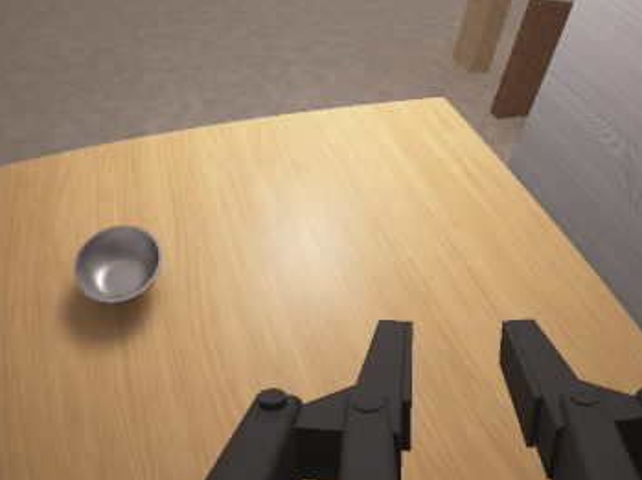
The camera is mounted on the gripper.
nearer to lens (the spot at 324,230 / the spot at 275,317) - The spot at 275,317
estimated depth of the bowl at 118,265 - 41.1 cm
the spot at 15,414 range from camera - 31.2 cm
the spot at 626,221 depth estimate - 61.0 cm
